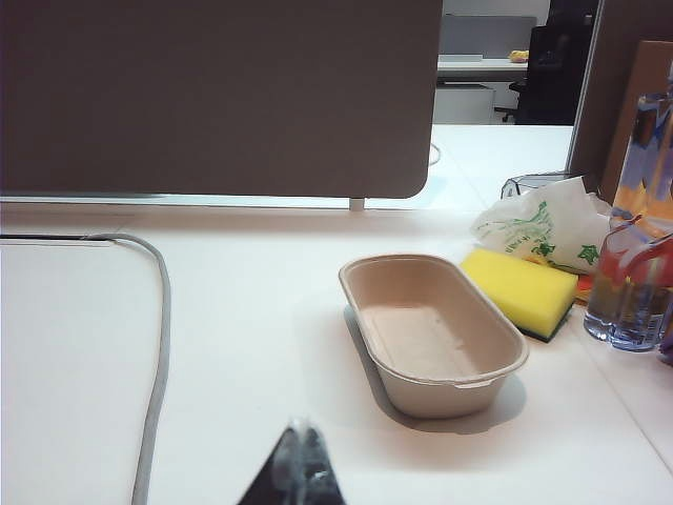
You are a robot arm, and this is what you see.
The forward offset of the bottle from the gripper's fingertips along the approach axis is 25.6 cm.
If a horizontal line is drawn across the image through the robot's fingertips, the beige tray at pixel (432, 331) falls above it.
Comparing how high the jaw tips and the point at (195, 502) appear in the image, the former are higher.
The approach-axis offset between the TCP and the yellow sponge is 28.1 cm.
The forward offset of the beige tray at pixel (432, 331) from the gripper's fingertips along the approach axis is 25.6 cm.
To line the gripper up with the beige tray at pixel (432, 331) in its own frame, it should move 8.2 cm right and 19.5 cm down.
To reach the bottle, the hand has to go right.
